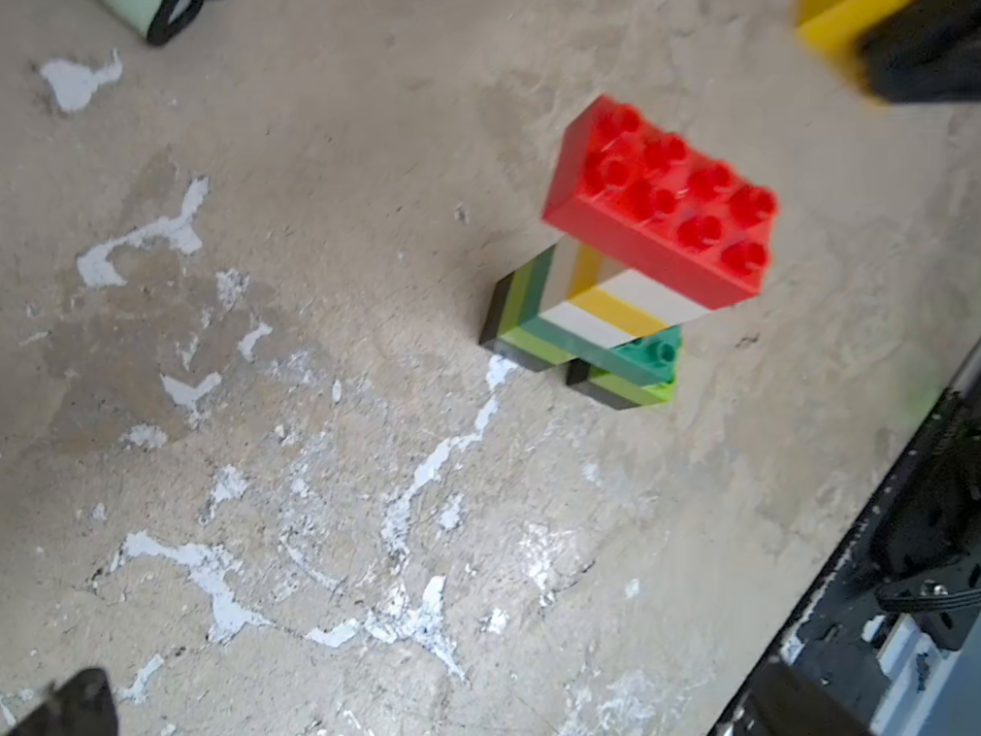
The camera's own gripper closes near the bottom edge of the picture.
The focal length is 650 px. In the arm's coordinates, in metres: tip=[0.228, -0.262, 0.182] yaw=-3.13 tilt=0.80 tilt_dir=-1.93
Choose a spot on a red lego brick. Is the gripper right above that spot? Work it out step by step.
Red lego brick: at (661, 207)
Going straight down, the gripper lands at: (287, 591)
Error right in the image ~ 0.074 m
Error up in the image ~ 0.101 m
Image right, in the arm's axes = (cos(yaw), sin(yaw)) = (cos(-3.13), sin(-3.13)) = (-1.000, -0.012)
Image up, in the arm's axes = (-sin(yaw), cos(yaw)) = (0.012, -1.000)
Move = error right * image right + error up * image up = 0.074 * (-1.000, -0.012) + 0.101 * (0.012, -1.000) = (-0.073, -0.102) m
Target = tip + move = (0.228, -0.262) + (-0.073, -0.102) = (0.155, -0.364) m
Length of the move = sqrt((-0.073)**2 + (-0.102)**2) = 0.125 m
Lined up (within 0.02 m)? 0.125 >= 0.02, so no
